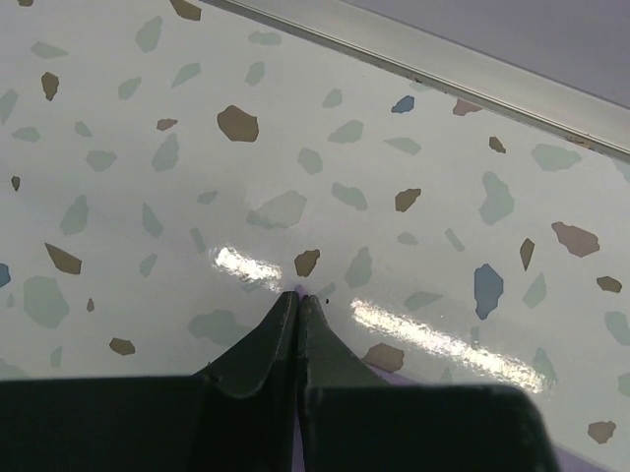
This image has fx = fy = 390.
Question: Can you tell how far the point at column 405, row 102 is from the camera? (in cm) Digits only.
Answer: 16.3

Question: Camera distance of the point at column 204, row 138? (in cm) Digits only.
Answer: 16.1

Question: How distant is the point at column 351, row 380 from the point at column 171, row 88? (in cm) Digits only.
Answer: 14.6

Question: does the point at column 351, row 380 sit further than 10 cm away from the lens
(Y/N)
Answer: N

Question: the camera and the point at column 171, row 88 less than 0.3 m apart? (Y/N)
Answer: Y

